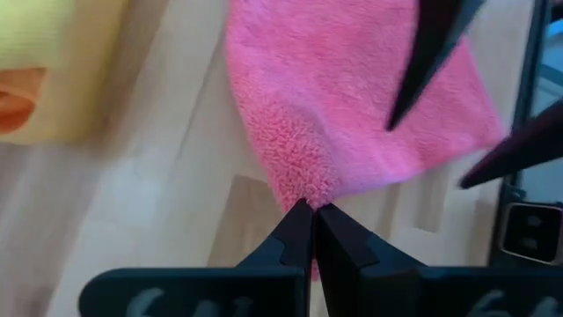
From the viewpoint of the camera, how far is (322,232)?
86 mm

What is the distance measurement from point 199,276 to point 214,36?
21.7cm

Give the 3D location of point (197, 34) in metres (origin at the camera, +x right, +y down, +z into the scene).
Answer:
(-0.066, -0.096, 0.215)

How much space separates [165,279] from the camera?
0.035 meters

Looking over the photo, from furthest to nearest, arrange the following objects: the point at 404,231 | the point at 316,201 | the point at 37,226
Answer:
the point at 404,231 → the point at 37,226 → the point at 316,201

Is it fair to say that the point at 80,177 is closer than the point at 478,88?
Yes

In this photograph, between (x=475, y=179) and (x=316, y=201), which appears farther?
(x=475, y=179)

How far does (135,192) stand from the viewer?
19.7 centimetres

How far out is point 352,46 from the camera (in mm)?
226

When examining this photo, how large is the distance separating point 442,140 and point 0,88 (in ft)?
0.940

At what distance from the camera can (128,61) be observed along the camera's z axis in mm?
203

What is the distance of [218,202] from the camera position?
0.680ft

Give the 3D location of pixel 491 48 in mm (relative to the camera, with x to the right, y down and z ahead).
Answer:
(196, -107, 267)

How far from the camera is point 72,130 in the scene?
170 millimetres

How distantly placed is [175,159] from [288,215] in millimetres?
141

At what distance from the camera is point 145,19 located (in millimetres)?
208

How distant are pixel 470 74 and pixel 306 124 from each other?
199 millimetres
